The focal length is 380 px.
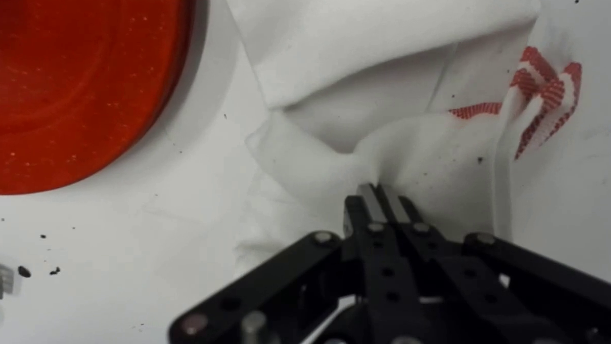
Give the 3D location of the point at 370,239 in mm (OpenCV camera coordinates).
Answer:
(21, 22, 124)

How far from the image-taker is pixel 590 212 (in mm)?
257

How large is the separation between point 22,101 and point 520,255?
26.7 centimetres

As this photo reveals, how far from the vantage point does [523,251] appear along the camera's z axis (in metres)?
0.119

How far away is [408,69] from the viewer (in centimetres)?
21.8

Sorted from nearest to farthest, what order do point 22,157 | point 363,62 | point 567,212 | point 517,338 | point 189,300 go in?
1. point 517,338
2. point 363,62
3. point 22,157
4. point 567,212
5. point 189,300

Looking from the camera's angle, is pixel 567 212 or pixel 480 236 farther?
pixel 567 212

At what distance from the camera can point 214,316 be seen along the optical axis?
87 millimetres

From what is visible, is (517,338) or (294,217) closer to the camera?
(517,338)

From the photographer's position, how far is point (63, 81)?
8.57 inches

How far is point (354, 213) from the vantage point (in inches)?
5.96

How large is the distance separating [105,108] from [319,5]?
13.1cm

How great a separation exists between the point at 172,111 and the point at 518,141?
0.636ft

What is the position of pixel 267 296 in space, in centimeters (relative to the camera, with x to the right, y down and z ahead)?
(-0.9, 3.1, 9.4)

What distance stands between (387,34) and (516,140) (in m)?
0.084

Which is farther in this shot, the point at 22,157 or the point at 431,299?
the point at 22,157

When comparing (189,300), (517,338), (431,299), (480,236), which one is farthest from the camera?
(189,300)

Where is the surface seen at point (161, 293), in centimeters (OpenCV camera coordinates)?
(-11.7, 9.9, 30.6)

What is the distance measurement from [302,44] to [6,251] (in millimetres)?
280

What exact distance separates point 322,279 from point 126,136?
151 mm

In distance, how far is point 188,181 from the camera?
25.8cm

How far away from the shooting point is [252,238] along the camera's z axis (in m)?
0.267

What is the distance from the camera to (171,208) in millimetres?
269
